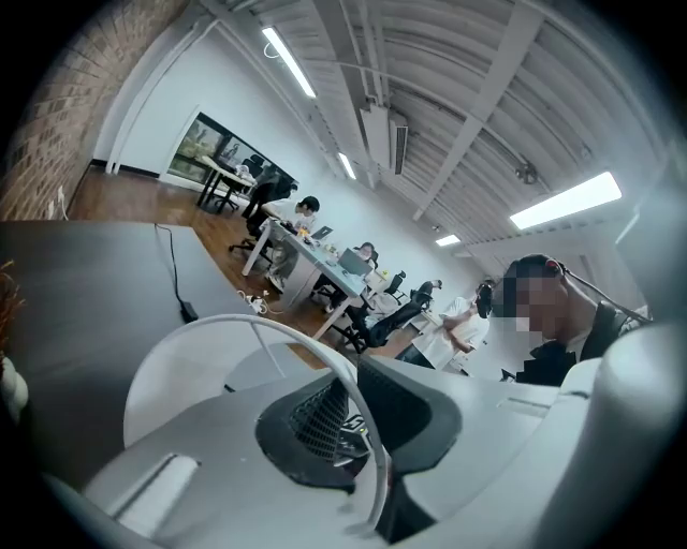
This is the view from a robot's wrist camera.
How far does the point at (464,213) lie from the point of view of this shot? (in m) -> It's roughly 2.865m from the lens.
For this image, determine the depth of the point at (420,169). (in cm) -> Roughly 273.9cm from the viewpoint.
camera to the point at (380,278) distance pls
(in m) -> The depth is 4.086m.
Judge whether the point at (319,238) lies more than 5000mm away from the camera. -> Nope.
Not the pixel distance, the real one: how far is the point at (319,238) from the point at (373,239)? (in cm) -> Around 281.8cm.
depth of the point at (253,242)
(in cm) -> The camera is 219.9cm from the point at (253,242).
